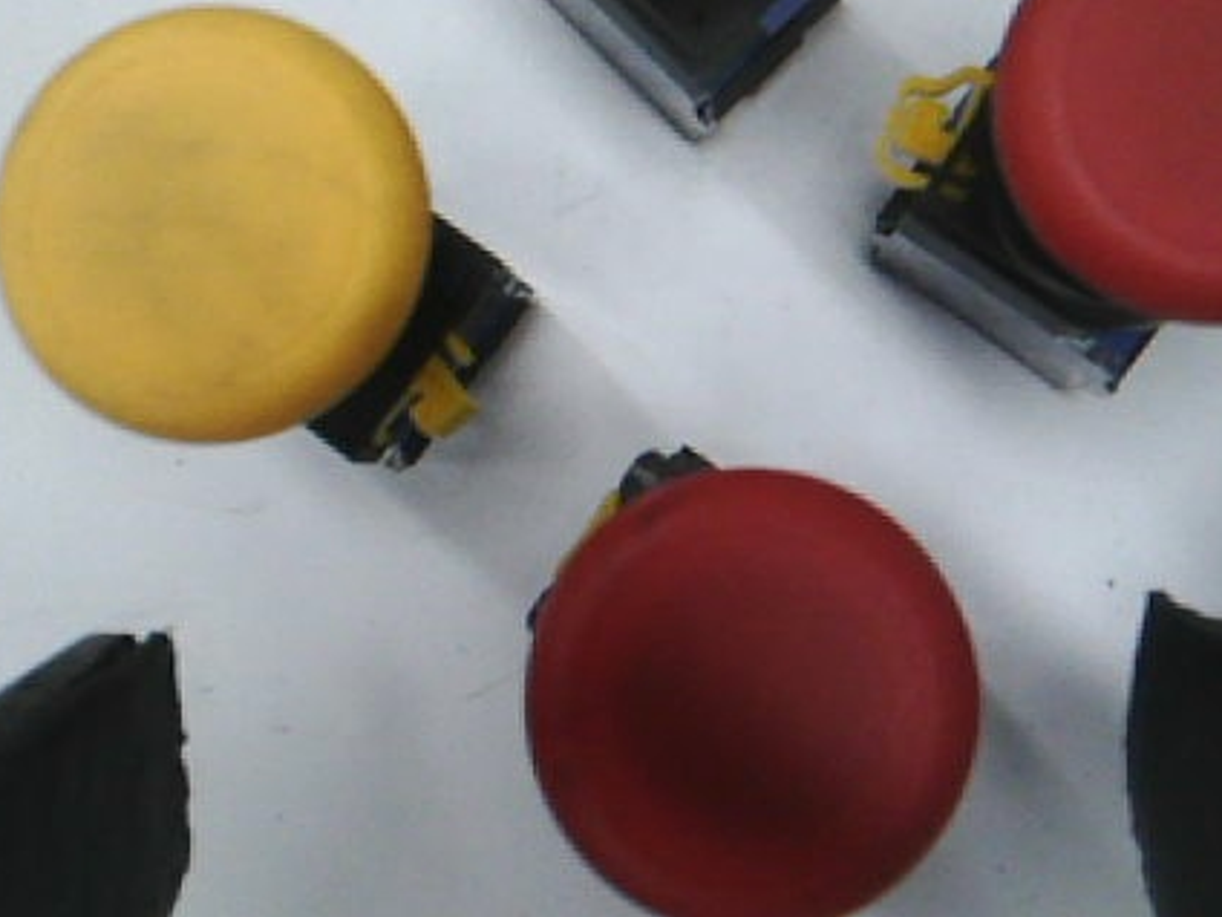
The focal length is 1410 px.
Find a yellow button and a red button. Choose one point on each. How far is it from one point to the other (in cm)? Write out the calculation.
Yellow button: at (211, 185), depth ≈ 12.1 cm
Red button: at (750, 661), depth ≈ 11.8 cm
Gap in the image plane ≈ 6.1 cm
Depth gap = 12.1 − 11.8 = 0.3 cm
Total distance = √(gap in the image plane² + depth gap²) = √(6.1² + 0.3²) = 6.1 cm
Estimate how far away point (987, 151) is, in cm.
15.5
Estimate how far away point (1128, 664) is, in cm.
19.0
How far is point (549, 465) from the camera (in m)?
0.194
